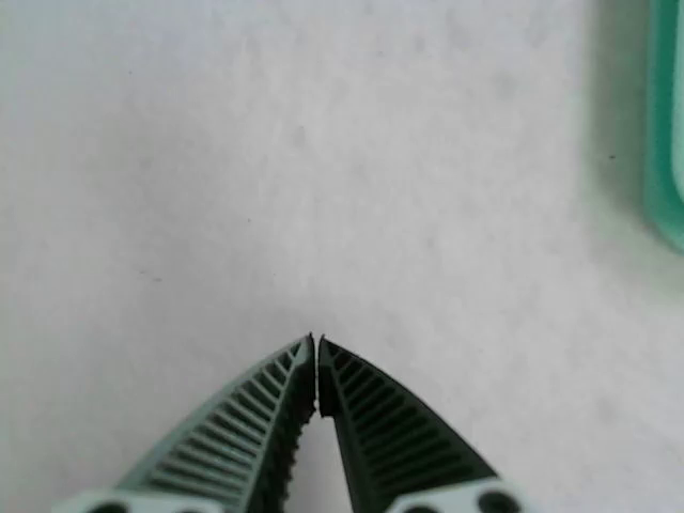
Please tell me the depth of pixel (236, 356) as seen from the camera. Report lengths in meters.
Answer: 0.172 m, roughly.
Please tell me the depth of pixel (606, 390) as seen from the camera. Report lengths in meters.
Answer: 0.151 m, roughly.
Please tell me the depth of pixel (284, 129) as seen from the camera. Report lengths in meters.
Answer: 0.182 m, roughly.
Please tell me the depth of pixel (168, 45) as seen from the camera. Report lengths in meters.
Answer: 0.196 m, roughly.
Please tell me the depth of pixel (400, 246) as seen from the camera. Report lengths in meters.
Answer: 0.169 m, roughly.
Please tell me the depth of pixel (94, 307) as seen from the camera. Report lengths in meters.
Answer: 0.185 m, roughly.
